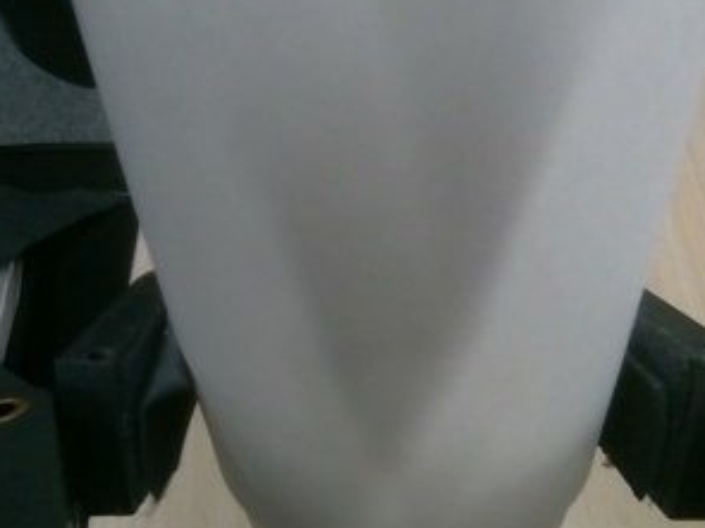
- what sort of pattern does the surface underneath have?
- it has a light, wood-grain look.
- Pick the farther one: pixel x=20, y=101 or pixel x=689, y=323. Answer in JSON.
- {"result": "pixel x=20, y=101"}
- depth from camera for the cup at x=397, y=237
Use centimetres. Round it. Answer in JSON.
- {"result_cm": 5}
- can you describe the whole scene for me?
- a plain, pale, cup-like object fills most of the view, very close to the camera and narrowing toward the bottom. dark gripper fingers sit on either side of it, above a light wood-look surface. on the left there's some dark fabric-like stuff and a patch of grey.
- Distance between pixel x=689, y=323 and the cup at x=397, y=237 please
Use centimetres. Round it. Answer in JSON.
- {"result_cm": 5}
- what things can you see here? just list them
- pale cup-like object, two dark gripper fingers, wood-look surface, dark fabric-like item
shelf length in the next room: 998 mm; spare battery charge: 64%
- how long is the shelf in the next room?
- the shelf in the next room is 998 mm long.
